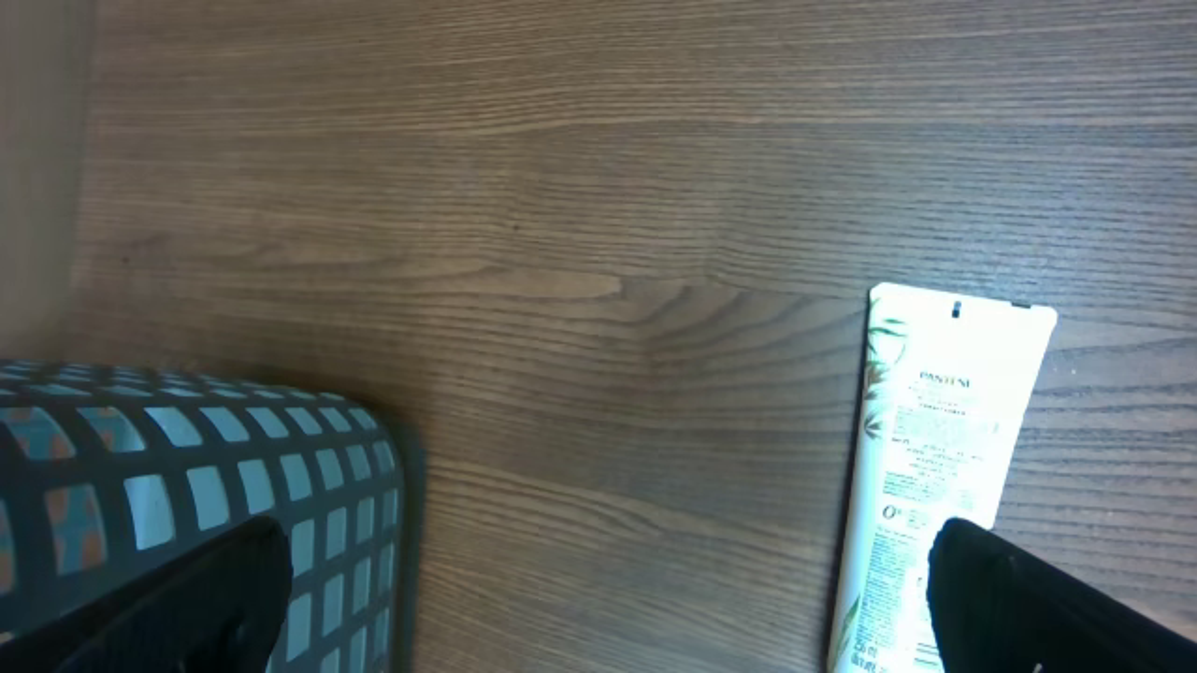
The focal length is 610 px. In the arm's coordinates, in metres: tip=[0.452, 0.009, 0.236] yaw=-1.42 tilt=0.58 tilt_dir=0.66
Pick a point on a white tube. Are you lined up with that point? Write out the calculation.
White tube: at (958, 344)
Where the gripper would land: (735, 422)
Gap right in the picture ≈ 0.103 m
Gap up in the picture ≈ 0.041 m
Picture right, in the arm's axes = (cos(yaw), sin(yaw)) = (cos(-1.42), sin(-1.42)) = (0.150, -0.989)
Picture up, in the arm's axes = (-sin(yaw), cos(yaw)) = (0.989, 0.150)
Move = gap right × picture right + gap up × picture up = 0.103 × (0.150, -0.989) + 0.041 × (0.989, 0.150) = (0.056, -0.096) m
Goal = tip + move = (0.452, 0.009) + (0.056, -0.096) = (0.508, -0.087) m
Distance to move = √(0.056² + (-0.096)²) = 0.111 m
Lined up (within 0.02 m)? 0.111 ≥ 0.02, so no
